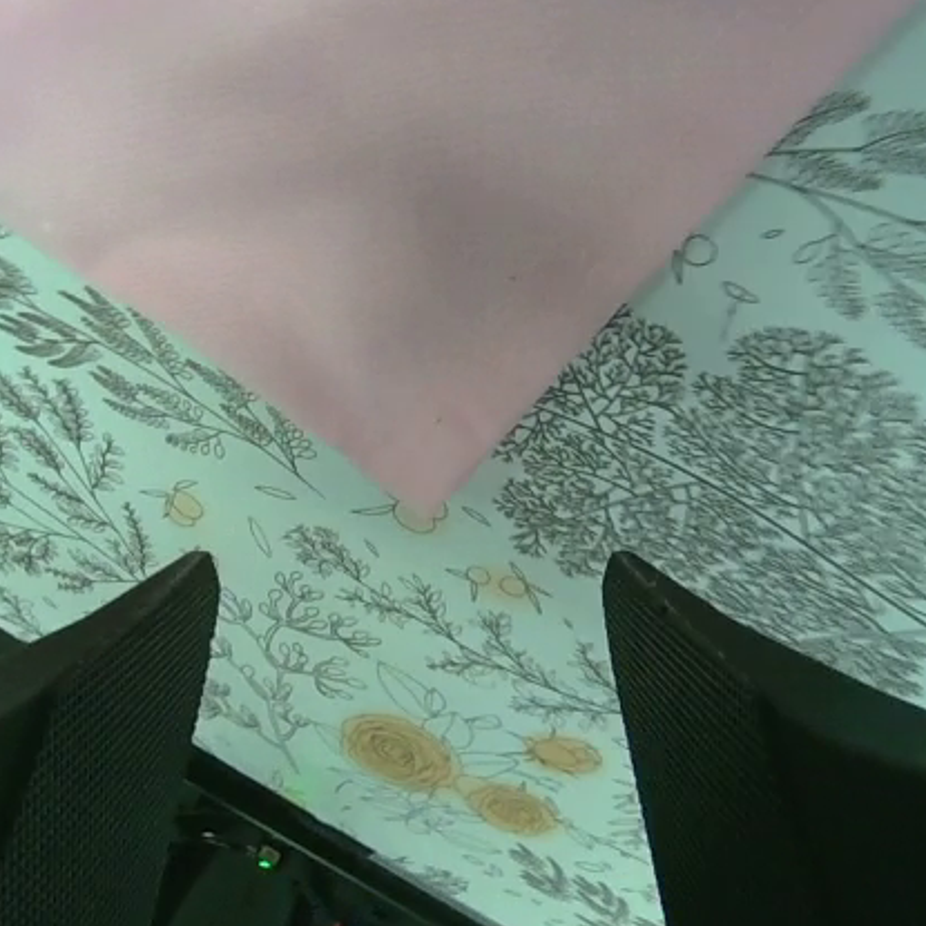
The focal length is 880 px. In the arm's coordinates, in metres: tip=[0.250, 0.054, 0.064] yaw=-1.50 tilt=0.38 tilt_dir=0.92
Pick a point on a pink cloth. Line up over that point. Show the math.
Pink cloth: pixel (382, 155)
Where the gripper would land: (479, 412)
Error right in the image ≈ -0.020 m
Error up in the image ≈ 0.054 m
Image right, in the arm's axes = (cos(yaw), sin(yaw)) = (cos(-1.50), sin(-1.50)) = (0.071, -0.997)
Image up, in the arm's axes = (-sin(yaw), cos(yaw)) = (0.997, 0.071)
Move = error right × image right + error up × image up = -0.020 × (0.071, -0.997) + 0.054 × (0.997, 0.071) = (0.052, 0.024) m
New position = tip + move = (0.250, 0.054) + (0.052, 0.024) = (0.302, 0.078) m
Length of the move = √(0.052² + 0.024²) = 0.057 m
Lined up before moving (within 0.02 m)? 0.057 ≥ 0.02, so no
